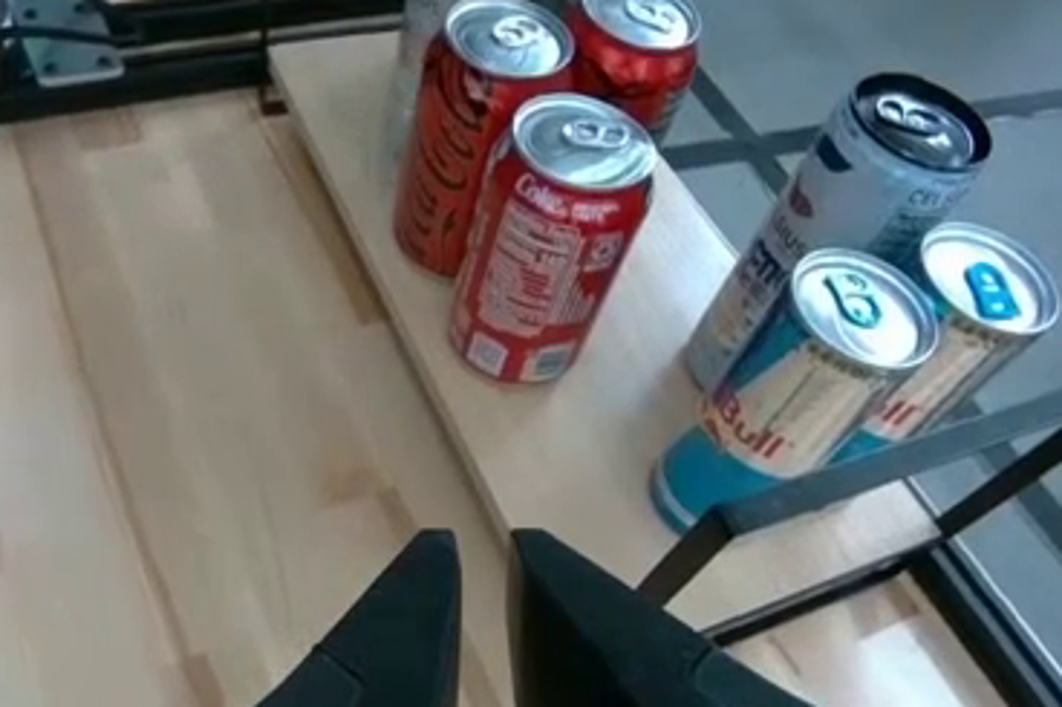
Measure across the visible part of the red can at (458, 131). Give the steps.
Actual span ≈ 12.4 cm
Endpoints: (396, 237), (533, 7)
Span in the image = sqrt((533 - 396)^2 + (237 - 7)^2) = 268 px
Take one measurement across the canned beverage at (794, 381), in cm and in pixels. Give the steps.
Actual span ≈ 13.5 cm
Endpoints: (665, 514), (900, 272)
Span in the image = sqrt((900 - 665)^2 + (514 - 272)^2) = 337 px
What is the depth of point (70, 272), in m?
0.496
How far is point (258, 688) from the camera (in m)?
0.391
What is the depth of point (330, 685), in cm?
6.9
